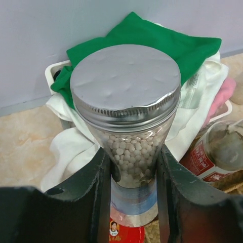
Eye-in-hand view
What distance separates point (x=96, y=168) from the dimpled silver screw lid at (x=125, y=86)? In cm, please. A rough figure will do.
About 4 cm

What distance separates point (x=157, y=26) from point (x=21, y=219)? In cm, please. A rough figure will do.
About 40 cm

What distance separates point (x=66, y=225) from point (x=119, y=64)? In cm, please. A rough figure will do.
About 7 cm

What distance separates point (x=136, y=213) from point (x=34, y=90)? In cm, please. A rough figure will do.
About 39 cm

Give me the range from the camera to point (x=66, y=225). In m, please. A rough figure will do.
About 0.05 m

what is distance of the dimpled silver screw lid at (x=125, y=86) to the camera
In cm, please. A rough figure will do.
About 9 cm

